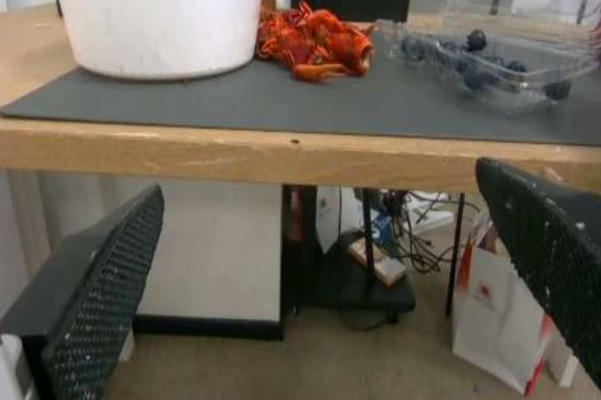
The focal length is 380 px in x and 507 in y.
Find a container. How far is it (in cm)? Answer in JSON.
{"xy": [158, 7], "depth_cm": 30.8}
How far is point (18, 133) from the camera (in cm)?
24.4
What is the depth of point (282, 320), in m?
1.177
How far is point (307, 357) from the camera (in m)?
1.117
